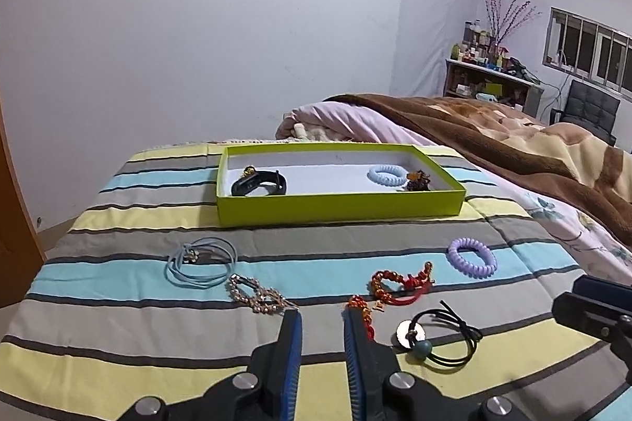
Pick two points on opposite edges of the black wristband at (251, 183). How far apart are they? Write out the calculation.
True size ≈ 6.0 cm
Edge pixels: (233, 184), (286, 182)
Size in pixels = √((286 − 233)² + (184 − 182)²) = 53 px
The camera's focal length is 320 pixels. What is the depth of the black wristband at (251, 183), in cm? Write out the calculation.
Depth = focal length × true size / size in pixels = 320 × 6.0 / 53 = 36.2 cm
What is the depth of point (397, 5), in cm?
154.9
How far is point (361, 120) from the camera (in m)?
0.722
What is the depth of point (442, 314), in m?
0.228
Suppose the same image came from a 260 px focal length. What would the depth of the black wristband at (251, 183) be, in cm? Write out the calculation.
Depth = focal length × true size / size in pixels = 260 × 6.0 / 53 = 29.4 cm
